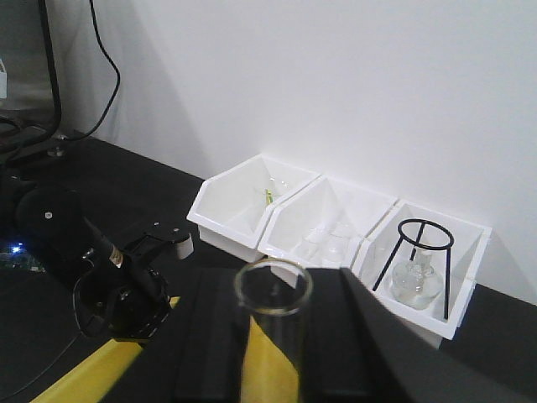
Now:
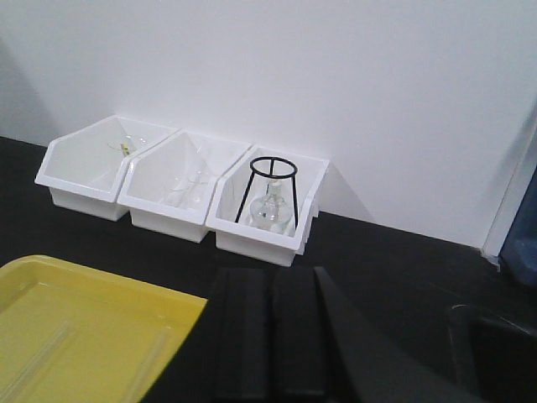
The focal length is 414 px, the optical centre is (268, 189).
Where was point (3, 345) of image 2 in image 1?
hidden
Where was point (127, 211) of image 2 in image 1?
[265, 256]
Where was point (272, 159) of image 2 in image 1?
[423, 223]
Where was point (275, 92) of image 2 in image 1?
[432, 147]
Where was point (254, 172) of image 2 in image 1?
[403, 238]
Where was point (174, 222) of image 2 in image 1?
hidden
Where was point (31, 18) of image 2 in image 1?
[197, 61]
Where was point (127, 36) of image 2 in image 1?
[282, 82]
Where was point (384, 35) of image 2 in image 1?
out of view
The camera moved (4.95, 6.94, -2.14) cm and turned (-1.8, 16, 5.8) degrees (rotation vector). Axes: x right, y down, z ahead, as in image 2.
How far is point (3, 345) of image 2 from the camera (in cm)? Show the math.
Match in image 1: hidden, so can't triangulate
Estimated depth ~ 48.0 cm
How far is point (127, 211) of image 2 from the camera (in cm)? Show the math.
Match in image 1: (265, 256)
Lens distortion: small
With the camera's turn undone = (265, 256) rotated by (1.8, -16, -5.8) degrees = (153, 251)
Disparity in y = 251 - 211 = 40 px
Pixels from centre = 251 - 189 = 62 px
Depth = (focal length * move down - pixels from centre * move ahead) / disparity = (414 * 6.94 - 62 * (-2.14)) / 40 = (2873.16 - (-132.68)) / 40 = 3005.84 / 40 = 75.1 cm
